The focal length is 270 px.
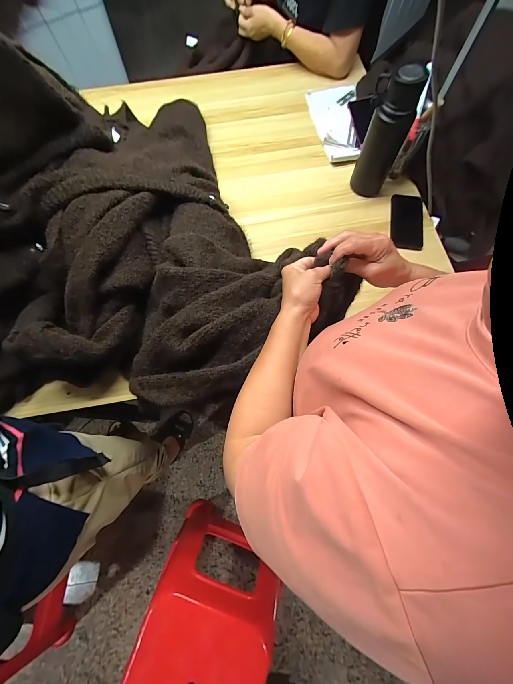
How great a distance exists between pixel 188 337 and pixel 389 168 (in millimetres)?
643

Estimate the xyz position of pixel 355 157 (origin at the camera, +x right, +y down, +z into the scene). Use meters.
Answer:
(0.272, -0.507, 0.756)

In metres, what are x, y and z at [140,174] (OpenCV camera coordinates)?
(-0.223, -0.321, 0.525)

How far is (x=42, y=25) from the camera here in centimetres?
108.9

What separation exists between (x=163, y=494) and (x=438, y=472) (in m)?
1.244

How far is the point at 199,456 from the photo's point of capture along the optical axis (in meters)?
1.184

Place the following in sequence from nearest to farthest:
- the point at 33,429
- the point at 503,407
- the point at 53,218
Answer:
the point at 503,407
the point at 33,429
the point at 53,218

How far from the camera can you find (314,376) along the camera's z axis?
27.7cm

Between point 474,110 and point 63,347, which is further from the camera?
point 474,110

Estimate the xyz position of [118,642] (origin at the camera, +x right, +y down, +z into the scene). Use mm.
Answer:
(-507, 1099, 1005)

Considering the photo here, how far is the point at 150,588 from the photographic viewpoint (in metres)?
1.028

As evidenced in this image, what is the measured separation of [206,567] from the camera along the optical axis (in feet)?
3.459

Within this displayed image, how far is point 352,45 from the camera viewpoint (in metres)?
0.805

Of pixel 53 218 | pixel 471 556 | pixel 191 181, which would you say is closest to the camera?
pixel 471 556

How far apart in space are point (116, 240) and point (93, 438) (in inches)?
15.58

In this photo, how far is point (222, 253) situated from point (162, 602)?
80.1cm

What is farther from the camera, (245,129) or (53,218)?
(245,129)

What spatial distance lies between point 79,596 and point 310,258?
4.730 feet

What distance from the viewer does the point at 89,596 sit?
3.367 ft

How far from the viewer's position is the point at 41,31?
43.33 inches

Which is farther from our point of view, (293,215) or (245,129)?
(245,129)

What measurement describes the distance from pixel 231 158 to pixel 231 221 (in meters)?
0.290

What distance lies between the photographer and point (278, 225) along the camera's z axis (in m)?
0.703
